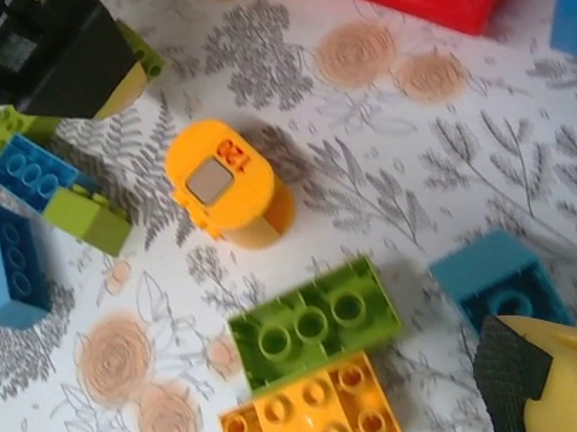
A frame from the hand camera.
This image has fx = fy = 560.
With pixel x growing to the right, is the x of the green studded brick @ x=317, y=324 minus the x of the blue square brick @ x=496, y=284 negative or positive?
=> negative
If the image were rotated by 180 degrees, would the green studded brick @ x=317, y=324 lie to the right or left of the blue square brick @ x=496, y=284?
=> right
